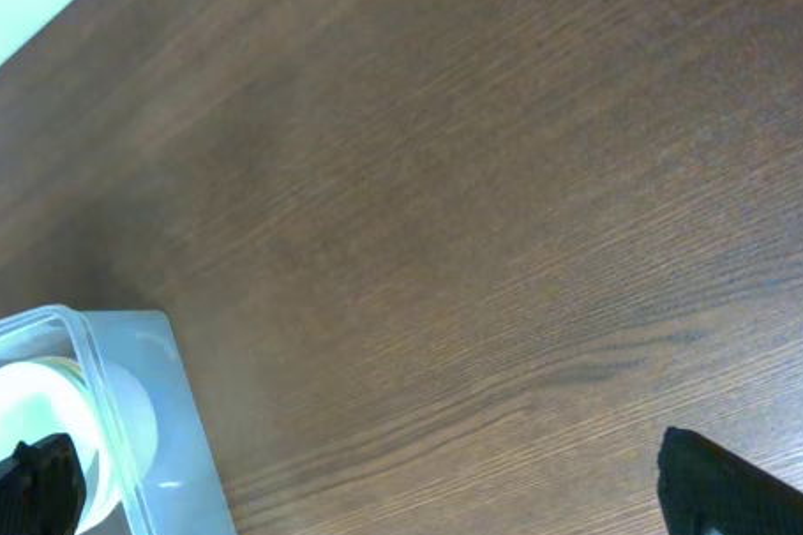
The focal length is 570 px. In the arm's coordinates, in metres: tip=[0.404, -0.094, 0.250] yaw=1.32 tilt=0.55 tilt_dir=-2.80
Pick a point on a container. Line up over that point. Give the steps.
Container: at (163, 534)
Spot straight below the gripper: (501, 324)
Gap right in the picture ≈ -0.180 m
Gap up in the picture ≈ -0.119 m
Picture right, in the arm's axes = (cos(yaw), sin(yaw)) = (cos(1.32), sin(1.32)) = (0.248, 0.969)
Picture up, in the arm's axes = (-sin(yaw), cos(yaw)) = (-0.969, 0.248)
Move = gap right · picture right + gap up · picture up = -0.180 · (0.248, 0.969) + (-0.119) · (-0.969, 0.248) = (0.071, -0.204) m
Target = tip + move = (0.404, -0.094) + (0.071, -0.204) = (0.475, -0.298) m
Distance to move = √(0.071² + (-0.204)²) = 0.216 m
Lined up to begin with (within 0.02 m)? 0.216 ≥ 0.02, so no
